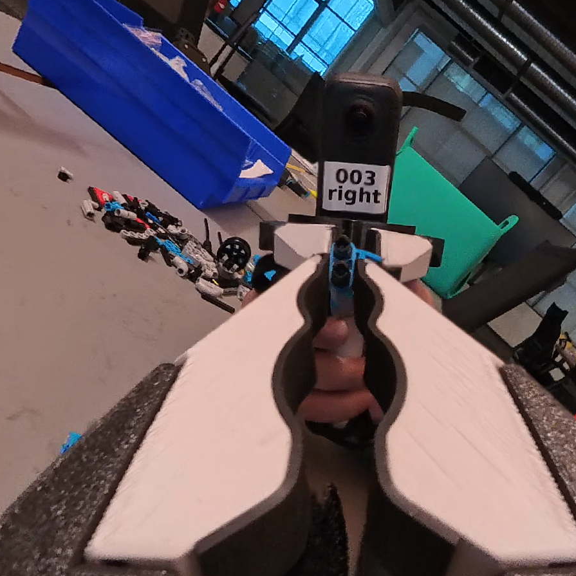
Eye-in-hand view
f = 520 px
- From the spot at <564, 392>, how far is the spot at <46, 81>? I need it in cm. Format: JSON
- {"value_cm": 392.5}
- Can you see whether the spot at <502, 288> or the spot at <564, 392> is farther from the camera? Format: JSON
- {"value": "spot at <564, 392>"}
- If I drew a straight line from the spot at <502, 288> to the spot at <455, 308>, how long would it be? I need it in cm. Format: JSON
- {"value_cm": 13.8}
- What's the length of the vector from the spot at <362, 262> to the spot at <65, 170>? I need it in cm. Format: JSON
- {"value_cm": 37.3}
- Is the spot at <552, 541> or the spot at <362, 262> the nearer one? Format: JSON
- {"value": "spot at <552, 541>"}
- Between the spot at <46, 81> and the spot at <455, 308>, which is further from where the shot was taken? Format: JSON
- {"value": "spot at <455, 308>"}
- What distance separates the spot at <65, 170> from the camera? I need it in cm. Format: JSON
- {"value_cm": 43.7}
